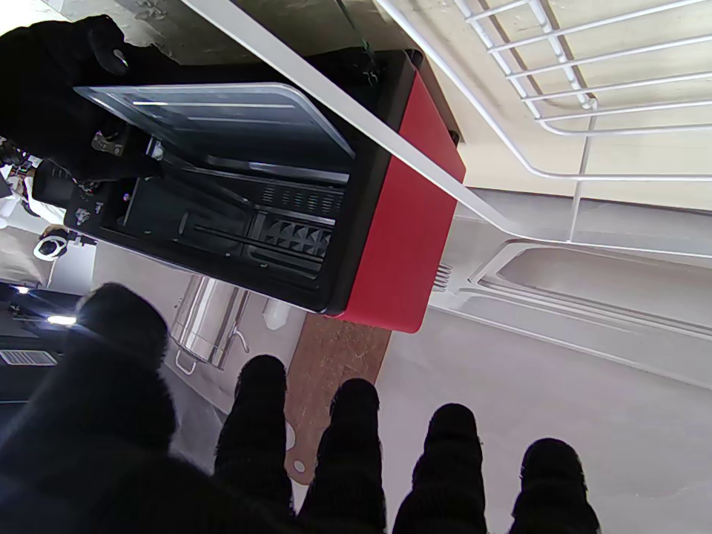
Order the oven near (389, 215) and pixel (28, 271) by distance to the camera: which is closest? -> The oven near (389, 215).
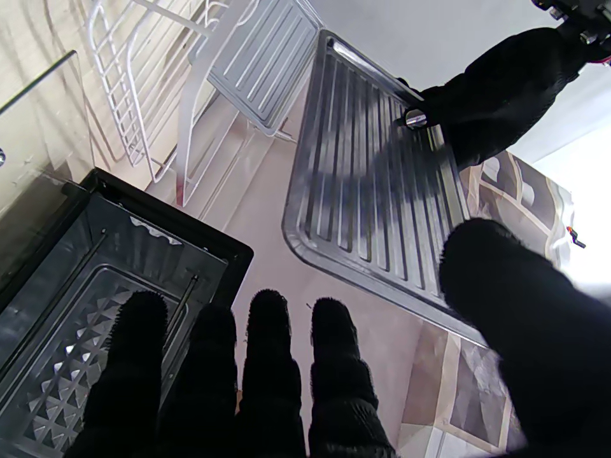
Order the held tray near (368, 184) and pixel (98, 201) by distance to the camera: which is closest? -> The held tray near (368, 184).
